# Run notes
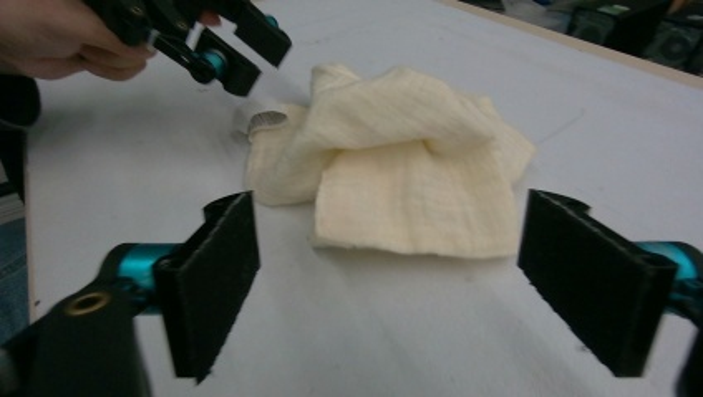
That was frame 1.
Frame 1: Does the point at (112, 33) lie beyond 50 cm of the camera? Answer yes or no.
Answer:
No.
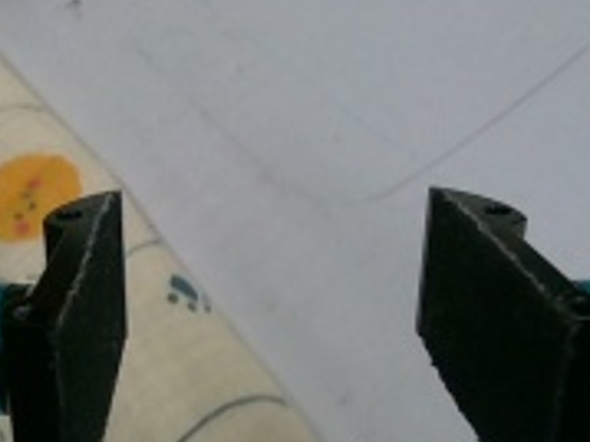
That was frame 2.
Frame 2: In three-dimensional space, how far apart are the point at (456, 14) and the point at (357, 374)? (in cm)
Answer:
~14.8 cm.
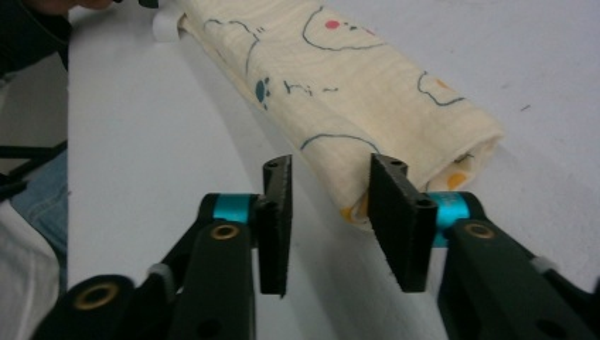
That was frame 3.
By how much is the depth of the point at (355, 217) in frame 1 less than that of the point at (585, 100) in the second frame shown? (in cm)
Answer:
5.7 cm.
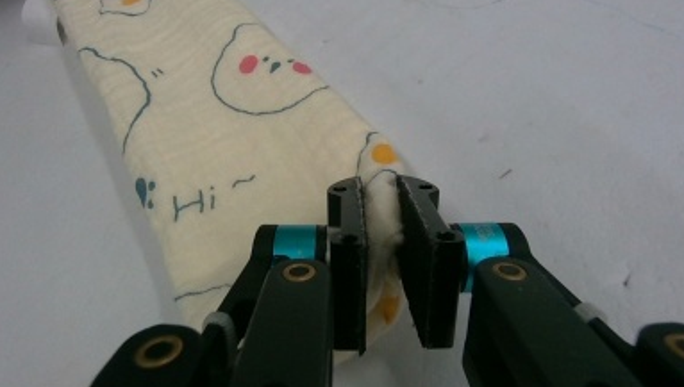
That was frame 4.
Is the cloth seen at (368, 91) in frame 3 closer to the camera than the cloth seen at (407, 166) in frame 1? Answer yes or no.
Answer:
Yes.
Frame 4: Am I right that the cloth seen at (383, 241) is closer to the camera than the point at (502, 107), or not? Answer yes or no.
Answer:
Yes.
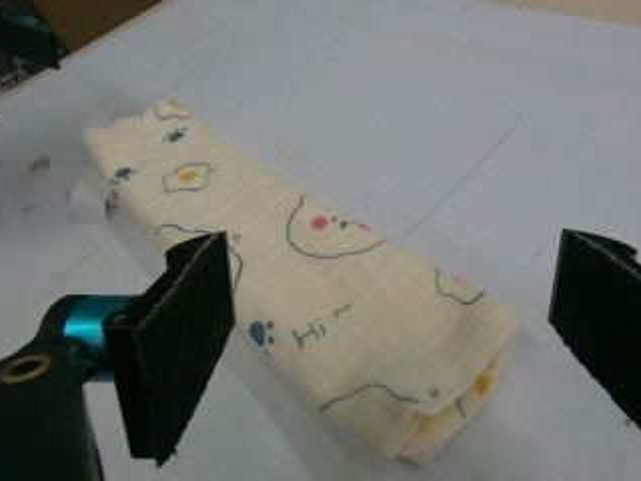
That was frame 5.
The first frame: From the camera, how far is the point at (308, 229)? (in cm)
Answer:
~21.5 cm.
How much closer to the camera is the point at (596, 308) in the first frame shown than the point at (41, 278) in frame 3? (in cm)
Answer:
18.6 cm.
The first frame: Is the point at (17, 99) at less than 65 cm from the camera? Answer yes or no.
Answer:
Yes.
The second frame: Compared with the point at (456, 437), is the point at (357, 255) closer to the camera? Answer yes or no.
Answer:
No.
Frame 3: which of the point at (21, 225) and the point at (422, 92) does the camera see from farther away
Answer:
The point at (21, 225).
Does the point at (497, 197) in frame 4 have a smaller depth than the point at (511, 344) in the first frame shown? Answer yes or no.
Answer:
Yes.
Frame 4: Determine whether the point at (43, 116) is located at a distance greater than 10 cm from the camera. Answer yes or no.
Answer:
Yes.
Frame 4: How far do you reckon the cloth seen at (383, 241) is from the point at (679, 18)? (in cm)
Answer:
~12.9 cm.
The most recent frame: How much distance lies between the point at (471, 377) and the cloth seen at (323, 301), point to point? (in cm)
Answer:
~6.5 cm.
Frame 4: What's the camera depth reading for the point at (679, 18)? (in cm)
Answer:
~13.0 cm.
